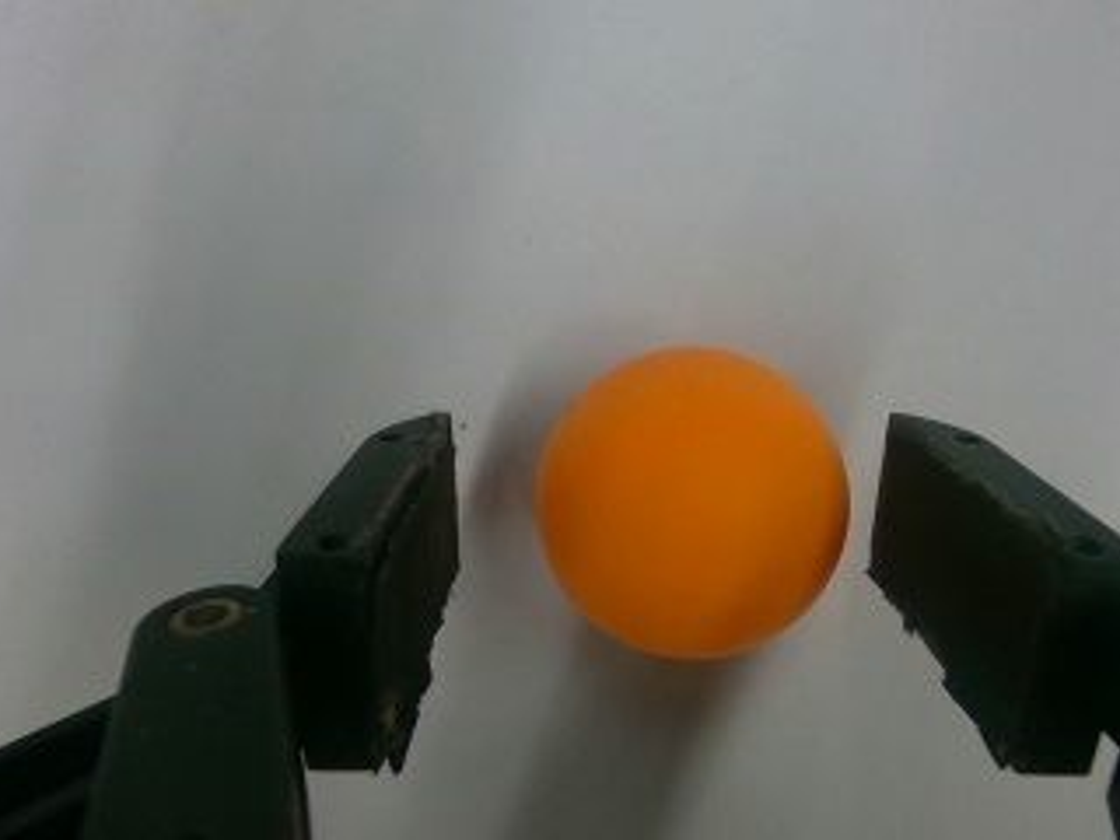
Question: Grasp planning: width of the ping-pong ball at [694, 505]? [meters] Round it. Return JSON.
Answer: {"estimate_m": 0.04}

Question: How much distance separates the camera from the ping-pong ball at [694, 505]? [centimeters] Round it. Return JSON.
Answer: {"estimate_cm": 9}

